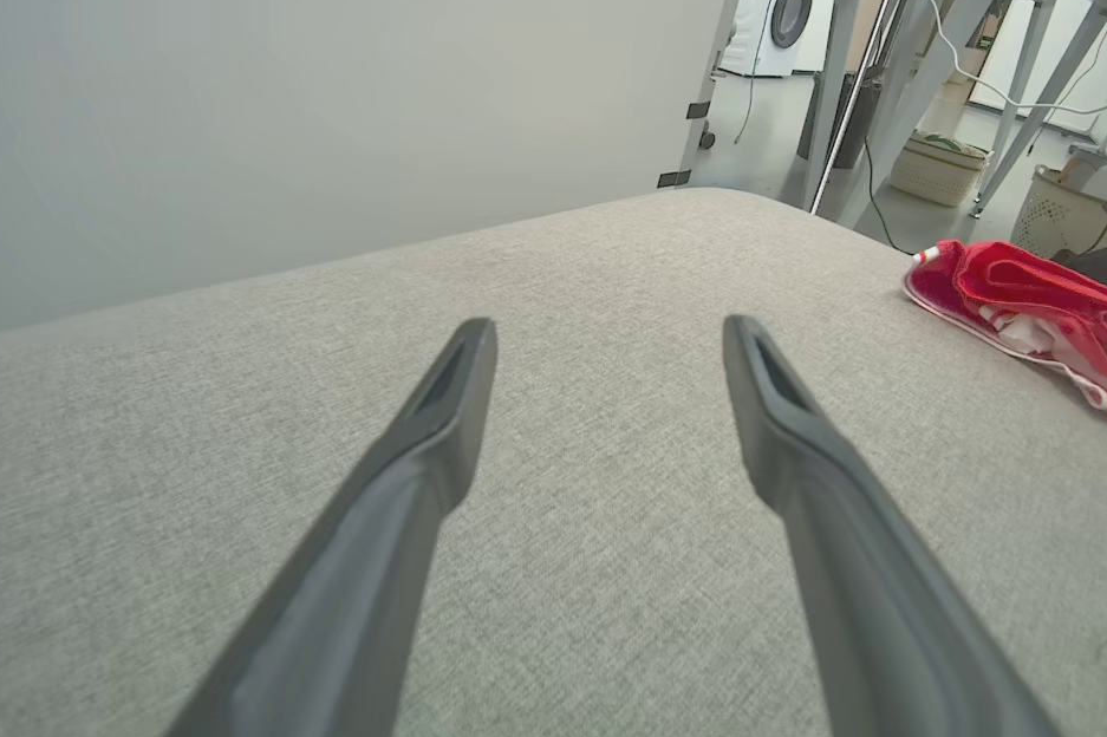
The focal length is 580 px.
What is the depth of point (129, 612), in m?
0.133
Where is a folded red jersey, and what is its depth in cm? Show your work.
Location: (1086, 332)
Edges: (1053, 370), (1104, 285)
Size in pixels = √((1104 - 1053)² + (370 - 285)²) = 99 px
Actual size ≈ 5.6 cm
Depth = focal length × actual size / size in pixels = 580 × 5.6 / 99 = 32.8 cm
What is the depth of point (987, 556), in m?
0.205
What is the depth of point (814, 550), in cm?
6.8
